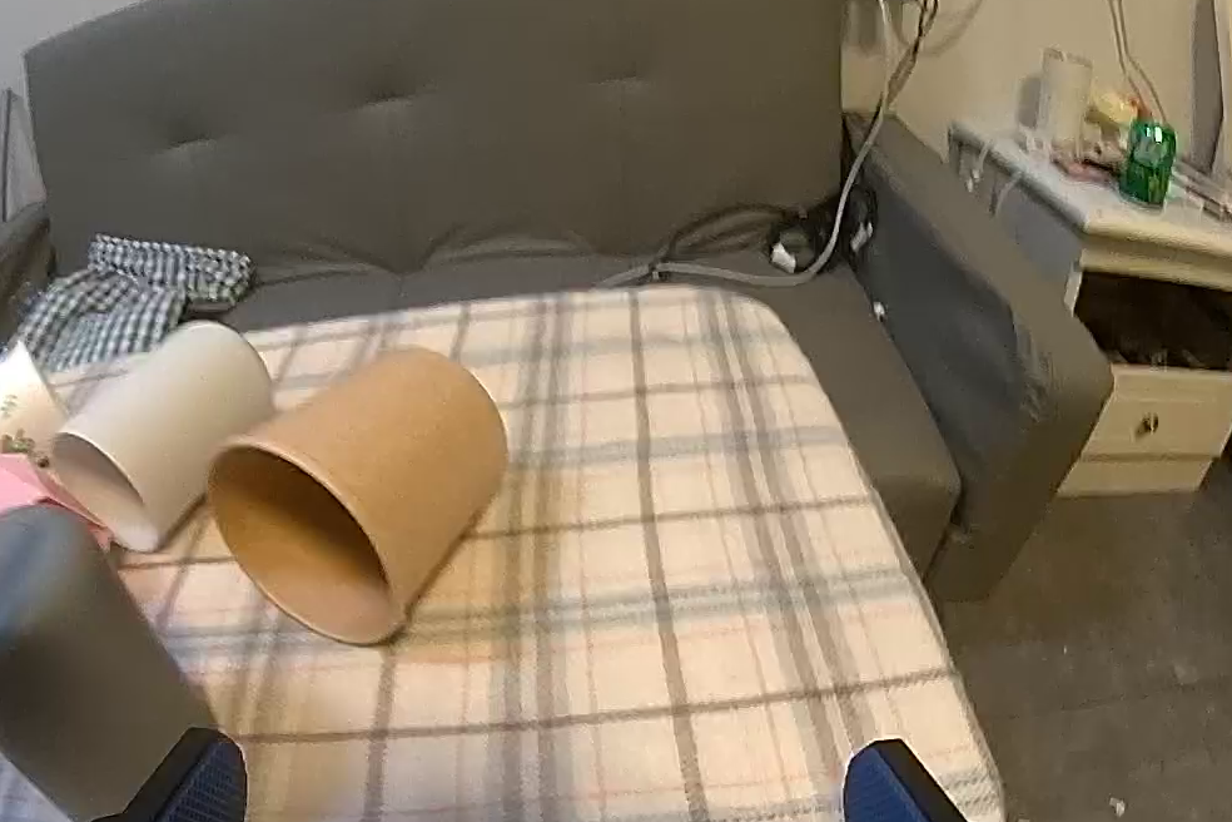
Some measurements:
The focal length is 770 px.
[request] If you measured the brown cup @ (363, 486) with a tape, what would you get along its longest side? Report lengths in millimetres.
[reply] 117mm
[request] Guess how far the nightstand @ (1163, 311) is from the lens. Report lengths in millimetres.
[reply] 958mm
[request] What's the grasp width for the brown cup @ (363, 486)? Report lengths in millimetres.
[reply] 77mm
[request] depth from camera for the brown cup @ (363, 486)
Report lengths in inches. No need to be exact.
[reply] 9in
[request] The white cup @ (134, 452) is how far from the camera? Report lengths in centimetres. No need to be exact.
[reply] 29cm
